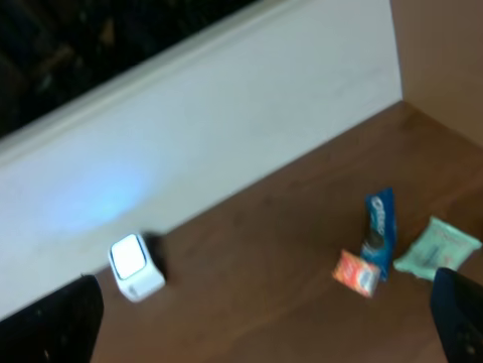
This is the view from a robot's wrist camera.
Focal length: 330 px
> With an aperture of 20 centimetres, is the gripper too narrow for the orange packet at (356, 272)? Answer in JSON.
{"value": false}
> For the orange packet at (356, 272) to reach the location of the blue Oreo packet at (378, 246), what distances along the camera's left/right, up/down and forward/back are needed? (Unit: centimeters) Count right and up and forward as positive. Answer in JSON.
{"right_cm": 4.8, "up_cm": 4.0, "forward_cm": 2.7}
